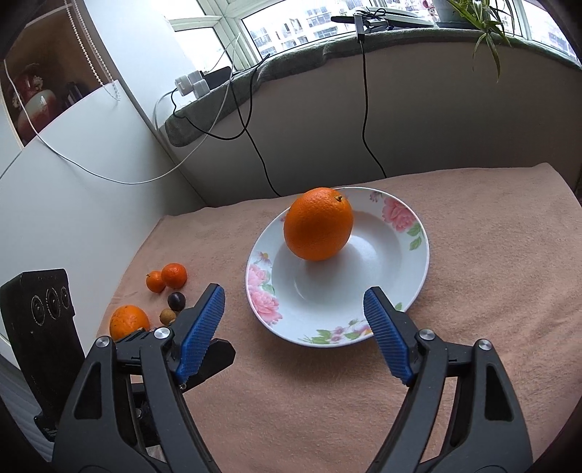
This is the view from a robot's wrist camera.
What's the distance from my viewpoint to the power strip? Reply in plain English. Answer: The depth is 39.6cm.
What's the distance from my viewpoint to the big orange? Reply in plain English. Answer: The depth is 18.8cm.
What's the distance from my viewpoint to the white floral plate? Reply in plain English. Answer: The depth is 16.8cm.
Give your best guess for how wide the big orange is. Reply in plain English. Answer: 6.0cm
distance the white floral plate seen at (407, 269) and the big orange seen at (318, 223)
Reply in plain English. Answer: I get 8.6cm.
